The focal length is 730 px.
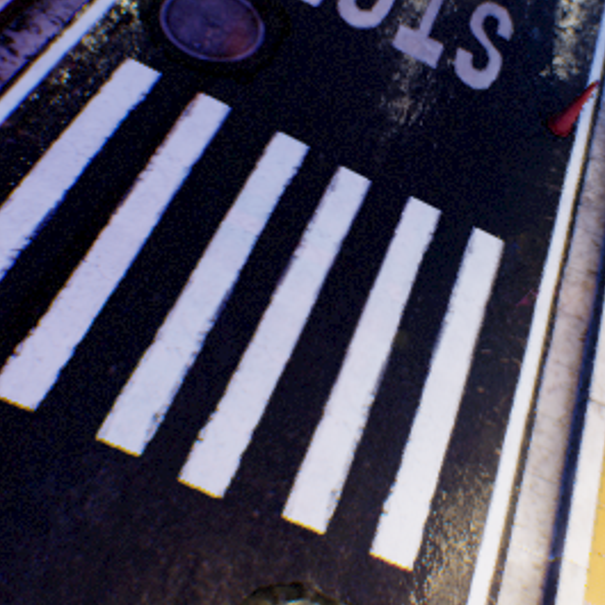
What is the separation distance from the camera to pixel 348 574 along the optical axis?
5739 millimetres

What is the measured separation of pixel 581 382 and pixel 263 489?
3.06 metres

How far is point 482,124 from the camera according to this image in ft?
25.5

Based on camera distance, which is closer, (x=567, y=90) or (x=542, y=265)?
(x=542, y=265)

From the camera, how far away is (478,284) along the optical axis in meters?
6.94

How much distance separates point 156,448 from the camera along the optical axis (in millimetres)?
5807

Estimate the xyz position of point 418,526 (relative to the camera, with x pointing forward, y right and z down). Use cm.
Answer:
(596, 96, 170)

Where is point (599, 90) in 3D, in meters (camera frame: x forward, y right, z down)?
(8.44, 3.74, -2.67)

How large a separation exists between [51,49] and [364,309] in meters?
3.74

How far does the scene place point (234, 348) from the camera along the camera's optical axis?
6210mm

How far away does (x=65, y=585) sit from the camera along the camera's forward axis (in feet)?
17.7

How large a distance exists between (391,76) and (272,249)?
8.53 ft

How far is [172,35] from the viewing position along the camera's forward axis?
24.0 ft

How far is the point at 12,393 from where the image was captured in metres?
5.76

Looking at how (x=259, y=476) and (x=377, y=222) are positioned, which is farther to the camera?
(x=377, y=222)

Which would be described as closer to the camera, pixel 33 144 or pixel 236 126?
pixel 33 144

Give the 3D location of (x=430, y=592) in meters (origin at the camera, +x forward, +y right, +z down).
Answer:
(5.80, 1.01, 2.13)

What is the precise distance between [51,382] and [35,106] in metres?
2.48

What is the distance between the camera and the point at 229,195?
6.74m

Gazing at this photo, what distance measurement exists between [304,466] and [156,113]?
3.45 metres

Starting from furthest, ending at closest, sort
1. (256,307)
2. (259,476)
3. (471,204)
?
(471,204) > (256,307) > (259,476)

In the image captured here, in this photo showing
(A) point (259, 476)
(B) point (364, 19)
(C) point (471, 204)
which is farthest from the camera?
(B) point (364, 19)

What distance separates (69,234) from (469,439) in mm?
3707
